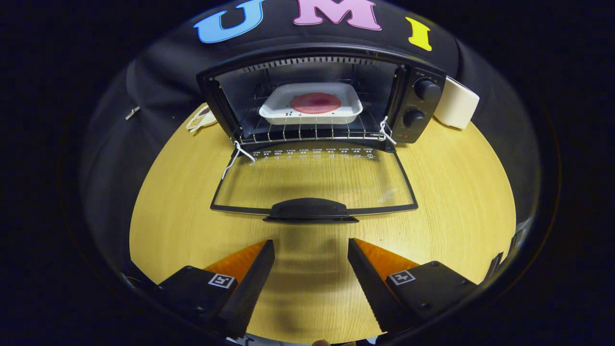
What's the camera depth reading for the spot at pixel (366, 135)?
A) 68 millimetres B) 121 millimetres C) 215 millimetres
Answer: C)
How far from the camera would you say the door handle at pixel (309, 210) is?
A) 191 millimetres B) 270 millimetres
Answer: A)
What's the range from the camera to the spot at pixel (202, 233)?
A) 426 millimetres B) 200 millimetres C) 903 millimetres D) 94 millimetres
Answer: B)
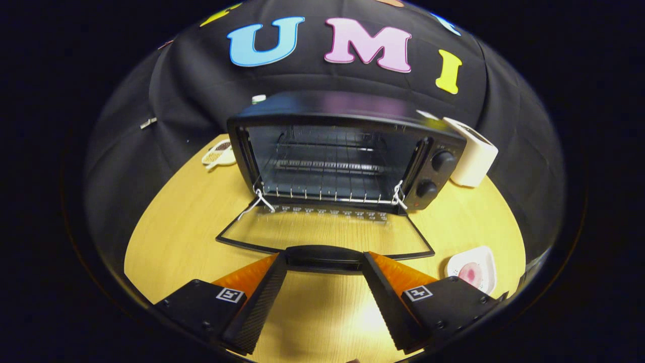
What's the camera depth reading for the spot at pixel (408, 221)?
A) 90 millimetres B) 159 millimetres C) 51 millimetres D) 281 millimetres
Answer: D)
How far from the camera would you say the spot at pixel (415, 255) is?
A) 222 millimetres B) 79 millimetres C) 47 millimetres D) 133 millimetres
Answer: A)
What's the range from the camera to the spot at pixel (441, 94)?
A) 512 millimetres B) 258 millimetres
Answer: A)
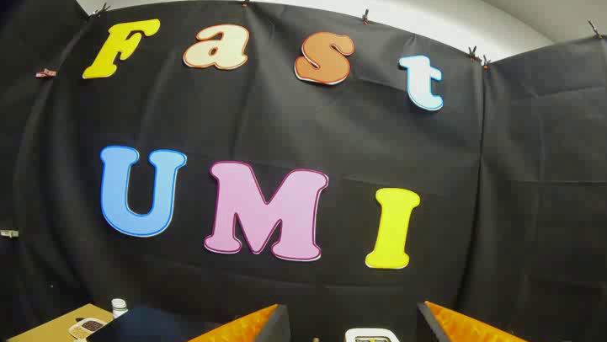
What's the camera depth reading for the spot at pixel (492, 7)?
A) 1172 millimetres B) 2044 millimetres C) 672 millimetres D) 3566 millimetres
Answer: A)
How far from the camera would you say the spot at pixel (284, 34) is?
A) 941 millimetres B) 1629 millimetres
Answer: A)
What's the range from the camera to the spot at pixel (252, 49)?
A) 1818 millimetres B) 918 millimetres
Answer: B)
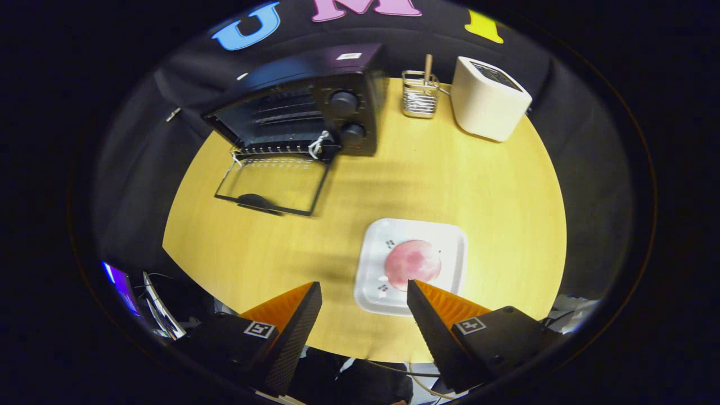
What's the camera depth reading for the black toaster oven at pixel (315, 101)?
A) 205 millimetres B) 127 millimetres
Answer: A)
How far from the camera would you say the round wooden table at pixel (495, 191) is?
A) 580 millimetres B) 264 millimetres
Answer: B)
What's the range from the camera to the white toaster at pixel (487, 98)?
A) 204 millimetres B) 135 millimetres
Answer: A)
